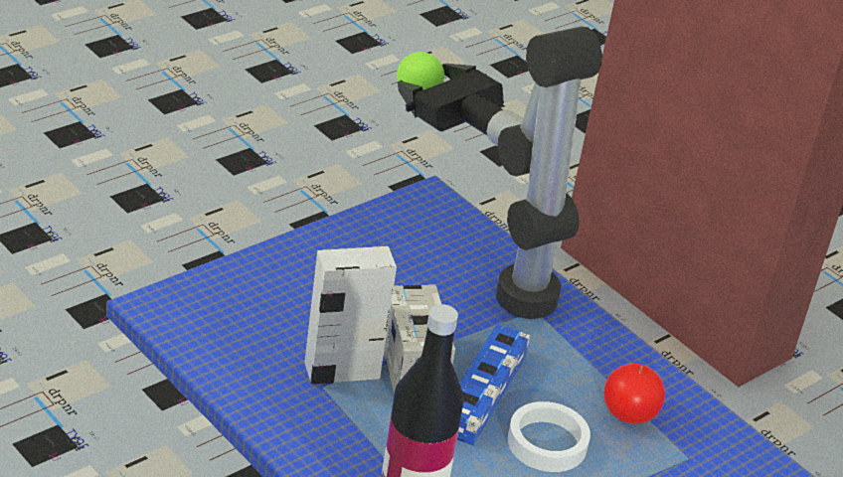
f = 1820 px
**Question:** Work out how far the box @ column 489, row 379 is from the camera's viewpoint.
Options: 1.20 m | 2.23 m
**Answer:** 2.23 m

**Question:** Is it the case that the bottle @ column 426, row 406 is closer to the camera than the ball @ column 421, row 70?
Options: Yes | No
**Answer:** Yes

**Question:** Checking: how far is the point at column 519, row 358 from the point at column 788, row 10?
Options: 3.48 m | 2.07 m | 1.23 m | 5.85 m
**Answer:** 1.23 m

